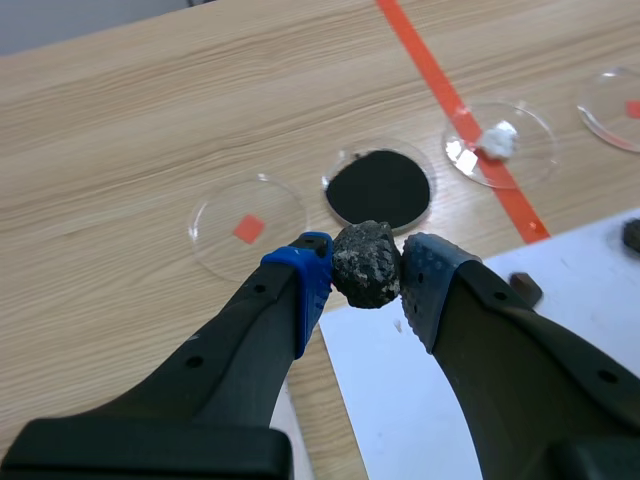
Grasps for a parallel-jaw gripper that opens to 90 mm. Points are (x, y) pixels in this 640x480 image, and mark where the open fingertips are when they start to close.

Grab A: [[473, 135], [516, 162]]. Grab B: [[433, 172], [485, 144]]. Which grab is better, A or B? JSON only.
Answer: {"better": "A", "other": "finger_hits_object"}

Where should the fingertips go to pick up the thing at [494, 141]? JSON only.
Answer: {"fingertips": [[478, 129], [519, 166]]}

